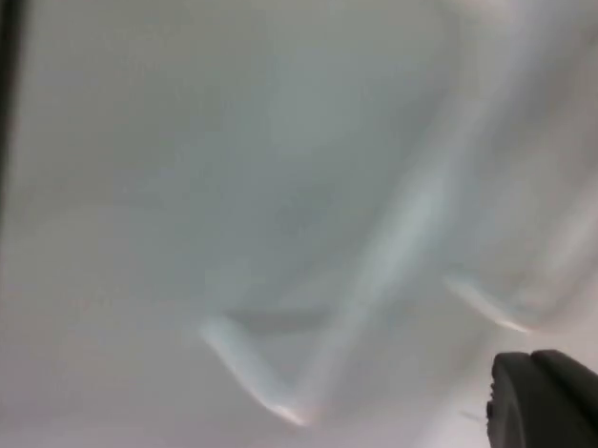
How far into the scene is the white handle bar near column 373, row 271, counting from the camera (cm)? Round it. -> Around 18 centimetres.
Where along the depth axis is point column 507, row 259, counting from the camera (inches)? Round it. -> About 7 inches from the camera.
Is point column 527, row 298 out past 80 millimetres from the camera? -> Yes.
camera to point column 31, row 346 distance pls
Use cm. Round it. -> The camera is 14 centimetres from point column 31, row 346.
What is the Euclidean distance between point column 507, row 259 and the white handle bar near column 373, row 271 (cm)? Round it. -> Estimated: 5 centimetres.
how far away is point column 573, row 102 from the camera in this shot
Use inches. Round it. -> Its depth is about 7 inches.
